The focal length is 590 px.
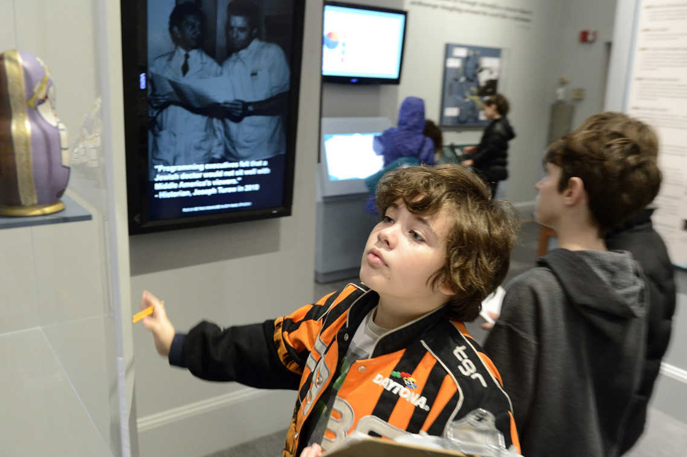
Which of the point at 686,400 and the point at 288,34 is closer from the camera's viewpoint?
the point at 288,34

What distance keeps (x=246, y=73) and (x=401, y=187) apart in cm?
129

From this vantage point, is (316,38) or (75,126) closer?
(75,126)

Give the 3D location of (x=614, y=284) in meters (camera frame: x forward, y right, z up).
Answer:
(1.31, 0.61, -0.13)

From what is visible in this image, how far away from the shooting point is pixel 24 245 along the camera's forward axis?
3.31ft

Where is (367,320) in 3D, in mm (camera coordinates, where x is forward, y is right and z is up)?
(1111, 47, -175)

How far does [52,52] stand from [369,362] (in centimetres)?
78

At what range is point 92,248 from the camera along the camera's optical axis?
44.9 inches

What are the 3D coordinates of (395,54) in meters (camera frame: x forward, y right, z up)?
(5.33, 0.48, 1.58)

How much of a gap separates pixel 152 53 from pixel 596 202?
144 cm

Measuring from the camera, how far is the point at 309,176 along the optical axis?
249 cm

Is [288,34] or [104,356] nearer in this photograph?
[104,356]

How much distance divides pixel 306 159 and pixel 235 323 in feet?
2.44

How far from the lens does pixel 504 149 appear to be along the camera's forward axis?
17.5ft

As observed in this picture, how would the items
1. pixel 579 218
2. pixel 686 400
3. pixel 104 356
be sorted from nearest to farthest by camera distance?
pixel 104 356 < pixel 579 218 < pixel 686 400

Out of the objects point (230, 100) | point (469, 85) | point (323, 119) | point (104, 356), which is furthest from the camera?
point (469, 85)

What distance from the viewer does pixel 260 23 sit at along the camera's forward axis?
6.96 ft

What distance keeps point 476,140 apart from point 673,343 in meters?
4.16

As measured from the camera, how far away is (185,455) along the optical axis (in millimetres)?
2467

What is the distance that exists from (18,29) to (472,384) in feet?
3.17

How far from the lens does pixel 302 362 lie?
4.09 ft

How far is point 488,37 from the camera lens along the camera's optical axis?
664 centimetres

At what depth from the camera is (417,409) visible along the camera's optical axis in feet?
3.16
